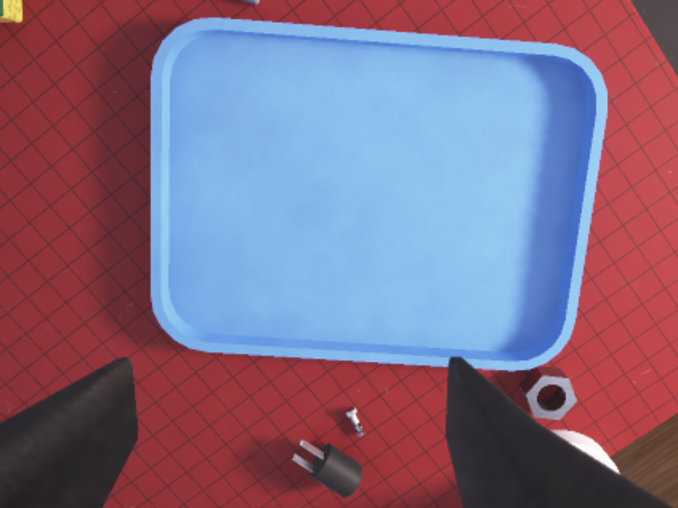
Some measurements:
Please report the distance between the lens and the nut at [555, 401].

40.9 cm

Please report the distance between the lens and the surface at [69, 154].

38.4 cm

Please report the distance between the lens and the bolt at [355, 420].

41.7 cm

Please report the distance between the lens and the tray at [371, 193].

38.2 cm

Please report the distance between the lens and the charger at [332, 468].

40.4 cm

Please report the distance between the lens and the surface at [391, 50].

36.1 cm

